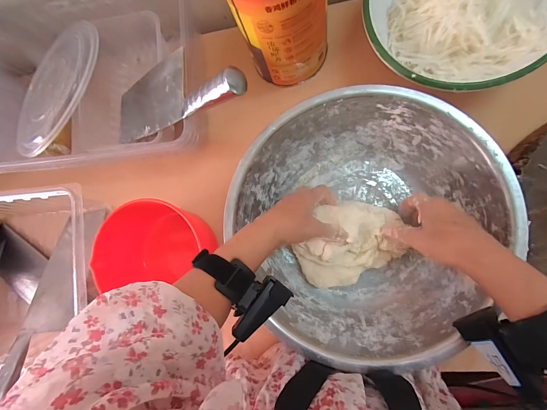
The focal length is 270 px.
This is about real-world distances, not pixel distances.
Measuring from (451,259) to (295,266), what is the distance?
0.735ft

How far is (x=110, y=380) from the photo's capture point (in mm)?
194

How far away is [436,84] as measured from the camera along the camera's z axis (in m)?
0.32

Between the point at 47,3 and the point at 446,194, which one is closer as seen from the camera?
the point at 446,194

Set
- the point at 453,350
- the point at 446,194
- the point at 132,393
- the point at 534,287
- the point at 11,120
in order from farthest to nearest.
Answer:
the point at 11,120 → the point at 446,194 → the point at 453,350 → the point at 534,287 → the point at 132,393

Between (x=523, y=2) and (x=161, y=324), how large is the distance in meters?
0.53

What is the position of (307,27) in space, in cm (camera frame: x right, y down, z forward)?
(4.3, -22.3, 33.2)

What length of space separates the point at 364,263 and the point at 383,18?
1.142ft

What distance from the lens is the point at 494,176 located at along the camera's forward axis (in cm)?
30.5

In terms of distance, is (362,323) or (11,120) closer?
(362,323)

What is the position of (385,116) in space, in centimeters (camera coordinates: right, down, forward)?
(15.3, -12.2, 36.2)

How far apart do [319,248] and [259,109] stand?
0.902ft

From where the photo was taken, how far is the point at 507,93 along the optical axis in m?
0.41

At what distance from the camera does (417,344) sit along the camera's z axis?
0.32 m

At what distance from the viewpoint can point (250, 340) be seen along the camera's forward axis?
0.45 metres

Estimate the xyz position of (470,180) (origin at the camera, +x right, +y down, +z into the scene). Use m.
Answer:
(0.251, -0.032, 0.338)

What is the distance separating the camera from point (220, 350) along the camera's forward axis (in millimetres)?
239

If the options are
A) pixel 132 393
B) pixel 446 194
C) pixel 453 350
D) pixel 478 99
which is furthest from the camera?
pixel 478 99

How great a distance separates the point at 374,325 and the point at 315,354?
103 millimetres

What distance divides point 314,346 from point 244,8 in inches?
16.29

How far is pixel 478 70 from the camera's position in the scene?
33.0 centimetres

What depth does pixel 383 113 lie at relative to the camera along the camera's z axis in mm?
359

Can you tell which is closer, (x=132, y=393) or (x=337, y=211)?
(x=132, y=393)
